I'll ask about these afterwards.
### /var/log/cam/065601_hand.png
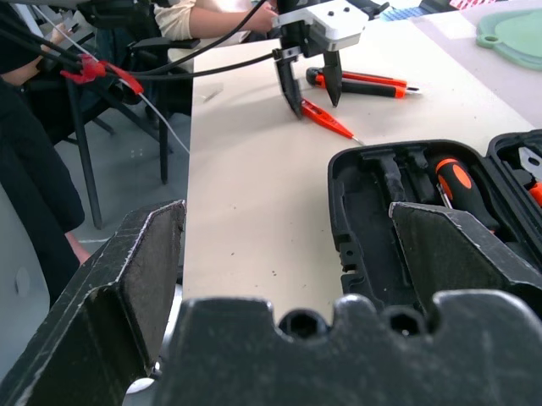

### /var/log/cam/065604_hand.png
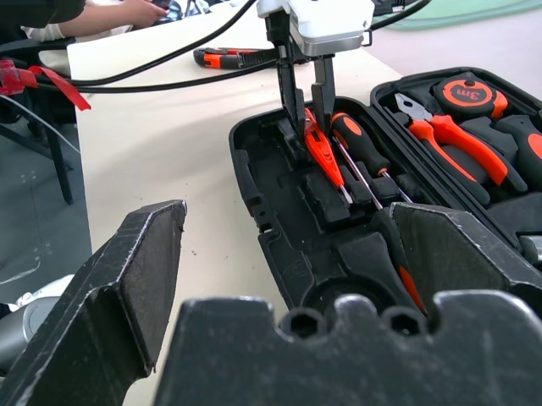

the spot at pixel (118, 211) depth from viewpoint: 0.295 m
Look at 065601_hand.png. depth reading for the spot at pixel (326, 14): 0.330 m
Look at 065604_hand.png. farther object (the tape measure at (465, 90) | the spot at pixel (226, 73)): the spot at pixel (226, 73)
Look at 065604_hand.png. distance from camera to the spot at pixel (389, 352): 0.045 m
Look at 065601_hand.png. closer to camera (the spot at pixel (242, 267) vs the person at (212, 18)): the spot at pixel (242, 267)
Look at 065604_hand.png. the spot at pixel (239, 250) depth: 0.261 m
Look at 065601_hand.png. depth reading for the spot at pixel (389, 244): 0.271 m
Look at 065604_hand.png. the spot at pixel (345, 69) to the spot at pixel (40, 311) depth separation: 0.070 m
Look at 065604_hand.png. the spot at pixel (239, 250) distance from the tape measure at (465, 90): 0.274 m
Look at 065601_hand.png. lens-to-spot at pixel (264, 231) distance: 0.305 m
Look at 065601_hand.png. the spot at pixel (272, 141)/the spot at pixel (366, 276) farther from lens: the spot at pixel (272, 141)
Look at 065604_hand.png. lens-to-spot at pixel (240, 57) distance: 0.447 m
